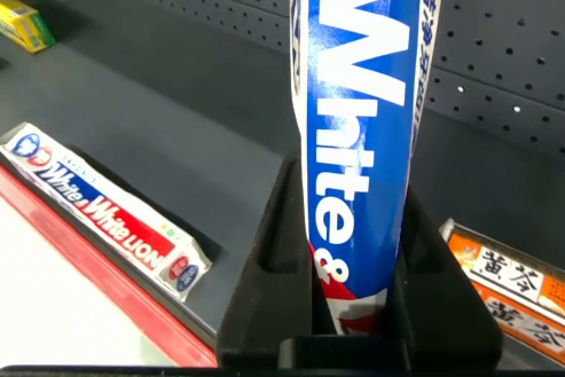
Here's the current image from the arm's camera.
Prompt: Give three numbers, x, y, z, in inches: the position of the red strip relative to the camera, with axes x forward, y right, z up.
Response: (10.3, -3.5, -5.0)

